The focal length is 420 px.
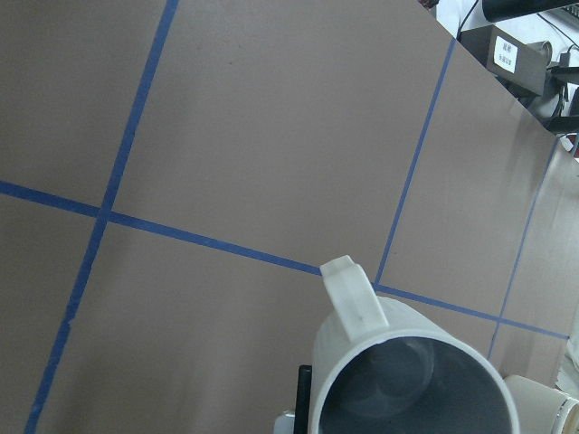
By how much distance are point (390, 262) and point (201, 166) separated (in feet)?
1.098

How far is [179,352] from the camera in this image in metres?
0.451

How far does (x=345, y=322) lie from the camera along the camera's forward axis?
17.7 cm

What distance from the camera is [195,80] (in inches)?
16.47

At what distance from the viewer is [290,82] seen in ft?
1.585

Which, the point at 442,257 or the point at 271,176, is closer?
the point at 271,176

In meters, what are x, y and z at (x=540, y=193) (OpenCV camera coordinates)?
(0.526, -0.054, 0.882)

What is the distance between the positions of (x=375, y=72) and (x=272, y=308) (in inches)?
13.21

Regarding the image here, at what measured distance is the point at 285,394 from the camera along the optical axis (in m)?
0.548

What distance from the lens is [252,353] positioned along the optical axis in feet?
1.667

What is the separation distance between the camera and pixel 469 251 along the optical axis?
2.476 ft

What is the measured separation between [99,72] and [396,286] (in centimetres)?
49.3

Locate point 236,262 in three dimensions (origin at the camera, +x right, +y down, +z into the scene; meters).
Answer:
(-0.060, 0.049, 0.476)

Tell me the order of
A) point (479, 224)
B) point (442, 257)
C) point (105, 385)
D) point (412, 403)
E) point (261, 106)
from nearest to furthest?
point (412, 403), point (105, 385), point (261, 106), point (442, 257), point (479, 224)

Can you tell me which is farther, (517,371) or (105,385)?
(517,371)

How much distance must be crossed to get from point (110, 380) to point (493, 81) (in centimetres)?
72.5

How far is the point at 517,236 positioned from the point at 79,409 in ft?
2.663

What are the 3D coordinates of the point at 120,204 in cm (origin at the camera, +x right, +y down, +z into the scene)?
(-15.8, -1.4, 39.4)

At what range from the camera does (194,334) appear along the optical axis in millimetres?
458

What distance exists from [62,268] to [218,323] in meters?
0.174

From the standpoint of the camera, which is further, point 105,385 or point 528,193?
point 528,193

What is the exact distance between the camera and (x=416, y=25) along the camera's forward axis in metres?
0.590

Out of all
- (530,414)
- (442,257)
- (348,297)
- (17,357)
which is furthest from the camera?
(530,414)
